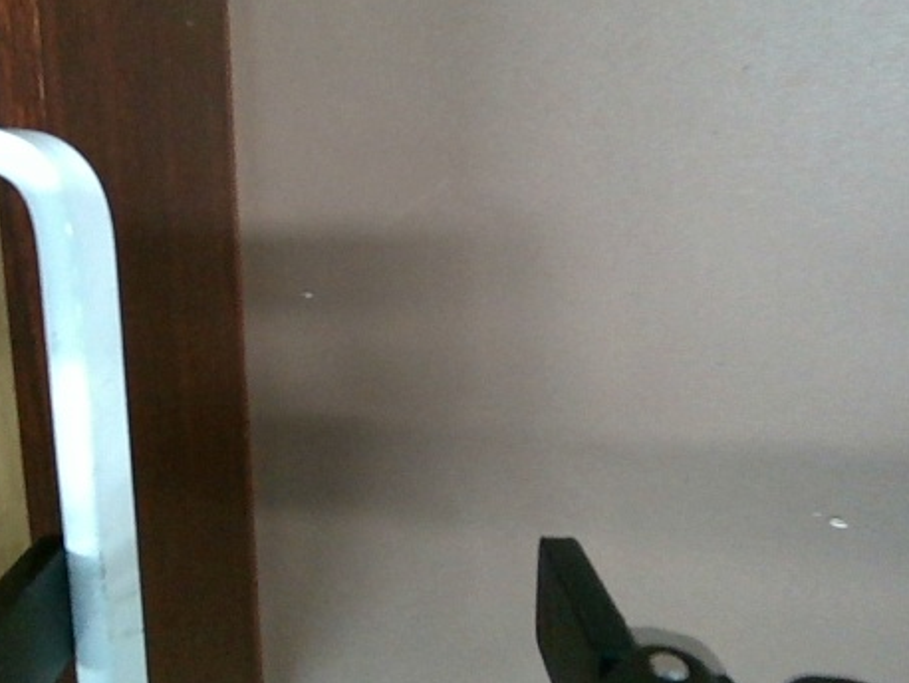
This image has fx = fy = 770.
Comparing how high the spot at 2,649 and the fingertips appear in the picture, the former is lower.
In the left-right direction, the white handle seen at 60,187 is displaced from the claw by 3.9 cm left.
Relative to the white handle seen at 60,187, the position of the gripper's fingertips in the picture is lower.
